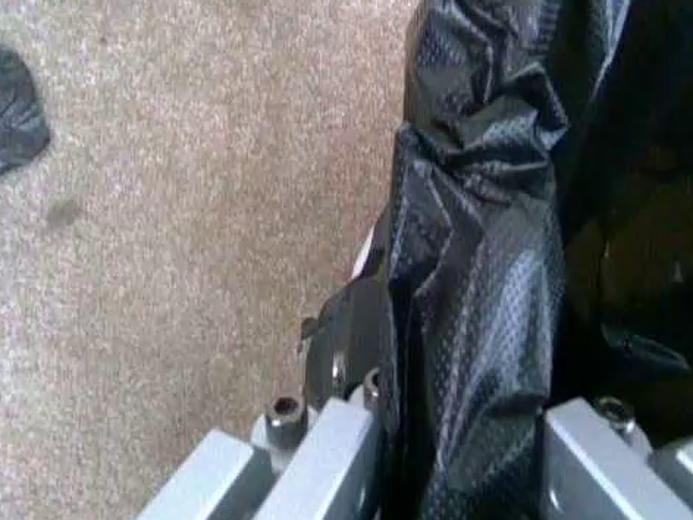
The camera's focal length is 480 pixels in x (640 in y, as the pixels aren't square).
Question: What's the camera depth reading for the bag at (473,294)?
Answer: 3.3 inches.

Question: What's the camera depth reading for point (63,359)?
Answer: 11.4 inches.

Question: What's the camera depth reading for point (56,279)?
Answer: 11.5 inches.

